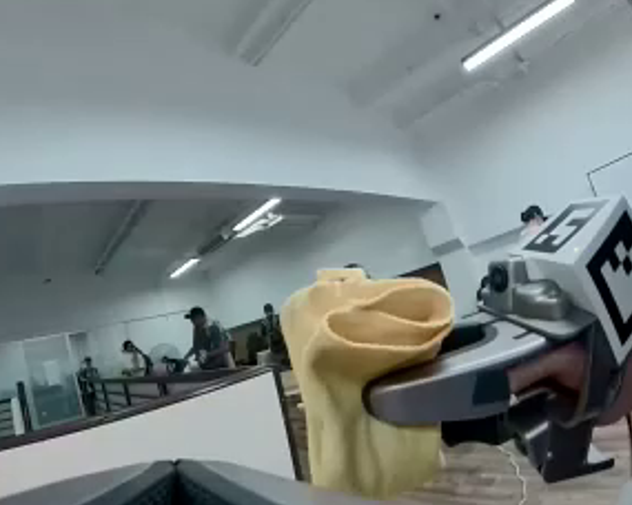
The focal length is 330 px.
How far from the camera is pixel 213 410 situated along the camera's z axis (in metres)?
1.40

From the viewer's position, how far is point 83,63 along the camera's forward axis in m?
1.48

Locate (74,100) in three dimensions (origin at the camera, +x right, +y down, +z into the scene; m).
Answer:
(-1.165, -0.857, 1.383)

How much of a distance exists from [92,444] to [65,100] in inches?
66.40

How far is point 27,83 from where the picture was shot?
47.97 inches

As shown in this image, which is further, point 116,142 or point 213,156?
point 213,156

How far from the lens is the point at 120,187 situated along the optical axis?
4.896 feet

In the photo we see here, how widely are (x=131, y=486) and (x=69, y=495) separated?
0.02m

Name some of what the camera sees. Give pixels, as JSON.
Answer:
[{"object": "cloth", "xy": [355, 373]}]

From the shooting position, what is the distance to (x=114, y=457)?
0.99 metres

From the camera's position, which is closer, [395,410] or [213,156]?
[395,410]

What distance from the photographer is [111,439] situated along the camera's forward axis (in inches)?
39.66

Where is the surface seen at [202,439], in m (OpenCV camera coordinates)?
(-0.467, 0.856, 1.315)

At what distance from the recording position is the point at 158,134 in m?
1.70

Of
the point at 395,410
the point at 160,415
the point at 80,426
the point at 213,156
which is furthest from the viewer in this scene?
the point at 213,156

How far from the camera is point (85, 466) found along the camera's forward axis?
89.0 cm

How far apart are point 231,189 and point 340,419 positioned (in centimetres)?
199.7

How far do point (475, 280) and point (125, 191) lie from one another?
428.4 centimetres
